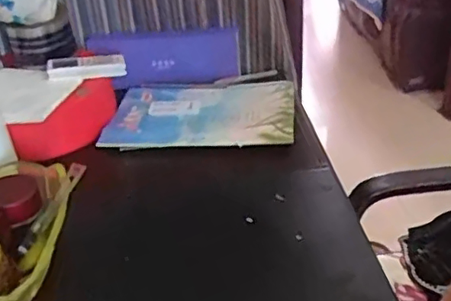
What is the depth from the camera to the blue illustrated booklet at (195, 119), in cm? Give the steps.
Edges: (107, 124), (295, 117)
Real span parallel to the image plane ≈ 30.9 cm
Apparent span = √((295 - 107)² + (124 - 117)²) = 188 px
Focal length ≈ 570 px
Distance = focal length × real span / apparent span = 570 × 30.9 / 188 = 93.7 cm
